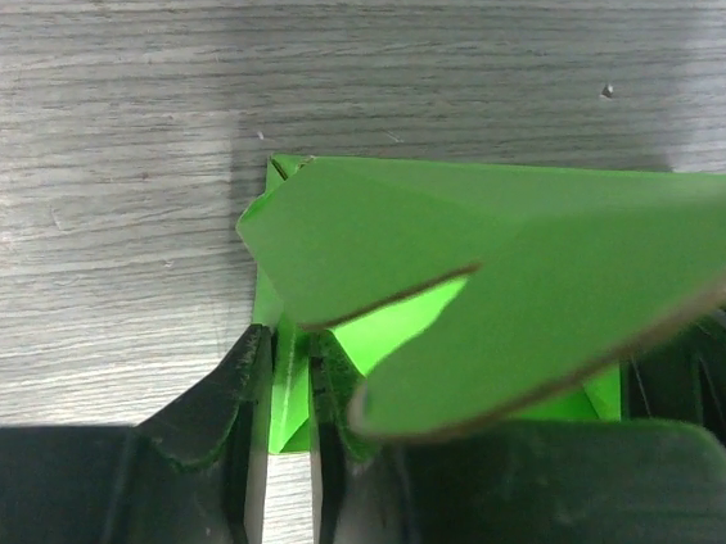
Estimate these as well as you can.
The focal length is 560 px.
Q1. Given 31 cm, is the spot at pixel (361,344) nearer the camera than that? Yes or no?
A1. Yes

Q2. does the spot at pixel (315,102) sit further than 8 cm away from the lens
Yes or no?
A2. Yes

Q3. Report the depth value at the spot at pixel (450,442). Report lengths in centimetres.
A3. 3.4 cm

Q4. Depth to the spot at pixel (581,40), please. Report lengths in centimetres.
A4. 15.0 cm

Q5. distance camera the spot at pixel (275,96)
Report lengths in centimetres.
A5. 13.3 cm

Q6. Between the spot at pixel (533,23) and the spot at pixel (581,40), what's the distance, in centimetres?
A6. 1.5 cm

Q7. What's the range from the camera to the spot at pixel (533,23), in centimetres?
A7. 14.4 cm

